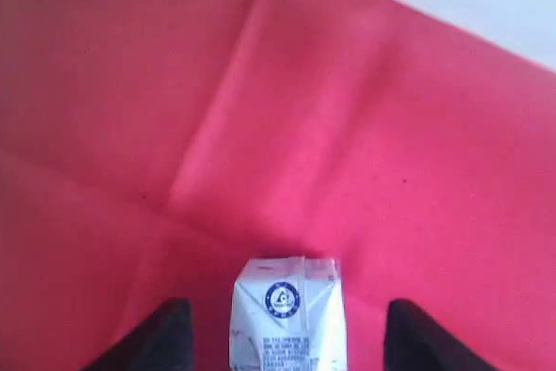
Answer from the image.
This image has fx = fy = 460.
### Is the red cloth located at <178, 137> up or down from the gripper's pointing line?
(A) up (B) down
(A) up

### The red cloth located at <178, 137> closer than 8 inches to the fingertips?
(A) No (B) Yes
(B) Yes

